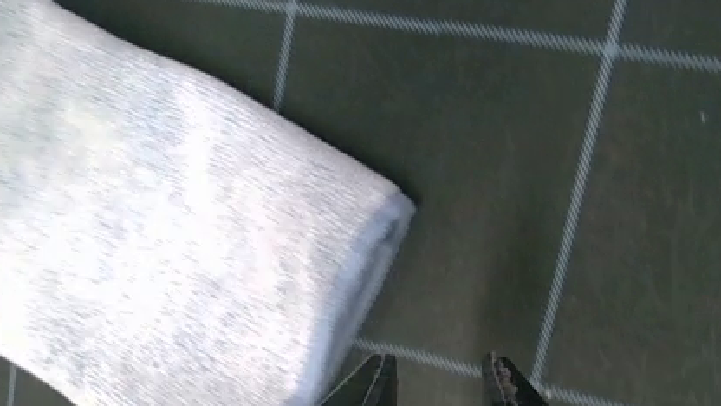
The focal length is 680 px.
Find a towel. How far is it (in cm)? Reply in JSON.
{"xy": [108, 217], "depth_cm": 24.1}
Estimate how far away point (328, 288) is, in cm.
21.0
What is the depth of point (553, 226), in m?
0.216
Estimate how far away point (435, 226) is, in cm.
22.7
